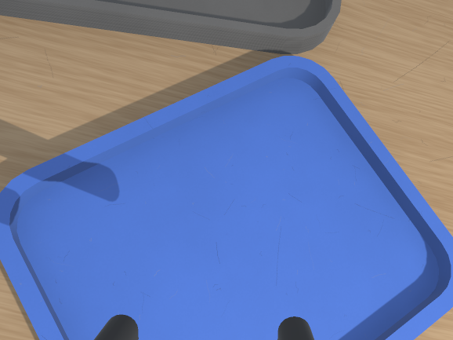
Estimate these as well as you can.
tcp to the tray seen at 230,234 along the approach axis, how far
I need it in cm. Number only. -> 8
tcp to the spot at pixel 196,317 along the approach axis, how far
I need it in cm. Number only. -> 7
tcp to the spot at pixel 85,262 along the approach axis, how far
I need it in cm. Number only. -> 7
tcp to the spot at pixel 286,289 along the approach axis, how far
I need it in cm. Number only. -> 8
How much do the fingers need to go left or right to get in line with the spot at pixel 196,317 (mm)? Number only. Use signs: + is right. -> -11
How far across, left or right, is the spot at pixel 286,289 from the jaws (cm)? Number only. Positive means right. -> 3
